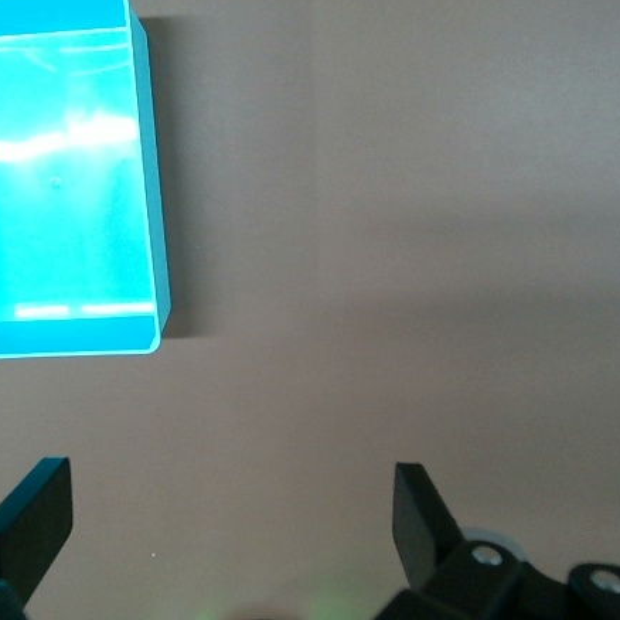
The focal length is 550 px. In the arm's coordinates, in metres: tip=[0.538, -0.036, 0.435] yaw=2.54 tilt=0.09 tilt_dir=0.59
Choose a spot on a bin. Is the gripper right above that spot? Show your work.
Bin: at (152, 169)
Spot straight below the gripper: (271, 274)
Gap right in the image ≈ -0.113 m
Gap up in the image ≈ 0.114 m
Image right, in the arm's axes = (cos(yaw), sin(yaw)) = (cos(2.54), sin(2.54)) = (-0.824, 0.566)
Image up, in the arm's axes = (-sin(yaw), cos(yaw)) = (-0.566, -0.824)
Move = gap right × image right + gap up × image up = -0.113 × (-0.824, 0.566) + 0.114 × (-0.566, -0.824) = (0.029, -0.158) m
Goal = tip + move = (0.538, -0.036) + (0.029, -0.158) = (0.567, -0.194) m
Distance to move = √(0.029² + (-0.158)²) = 0.161 m
Lined up (within 0.02 m)? 0.161 ≥ 0.02, so no
